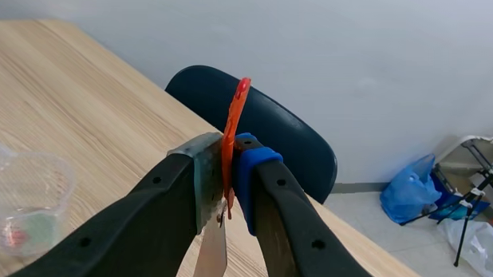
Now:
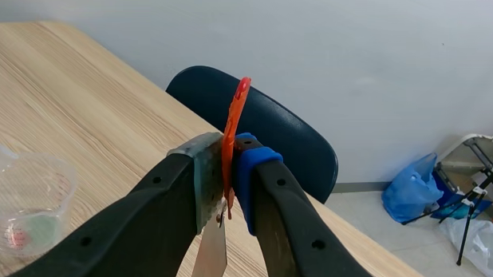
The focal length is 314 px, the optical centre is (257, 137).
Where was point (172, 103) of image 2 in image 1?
[172, 102]
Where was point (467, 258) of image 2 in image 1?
[464, 259]
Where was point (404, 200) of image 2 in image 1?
[403, 201]
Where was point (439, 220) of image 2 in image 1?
[437, 221]
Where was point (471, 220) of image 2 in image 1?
[469, 221]
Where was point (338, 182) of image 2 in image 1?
[337, 182]
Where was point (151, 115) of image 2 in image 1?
[151, 114]
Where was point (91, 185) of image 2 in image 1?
[90, 184]
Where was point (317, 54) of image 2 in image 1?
[316, 55]
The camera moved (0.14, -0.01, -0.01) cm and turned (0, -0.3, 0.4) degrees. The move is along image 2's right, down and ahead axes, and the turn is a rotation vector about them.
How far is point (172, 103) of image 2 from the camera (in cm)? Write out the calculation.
Match in image 1: (172, 102)
Lens distortion: small
With the camera's turn undone = (172, 102) rotated by (0, 0.3, -0.4) degrees = (174, 103)
Parallax in x = 174 − 172 = 2 px, too small to triangulate
Estimated depth ≈ 68.1 cm
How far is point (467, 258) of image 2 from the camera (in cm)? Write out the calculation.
Match in image 1: (464, 259)
Lens distortion: small
With the camera's turn undone = (464, 259) rotated by (0, 0.3, -0.4) degrees = (467, 258)
Parallax in x = 467 − 467 = 0 px, too small to triangulate
Estimated depth ≈ 177.7 cm
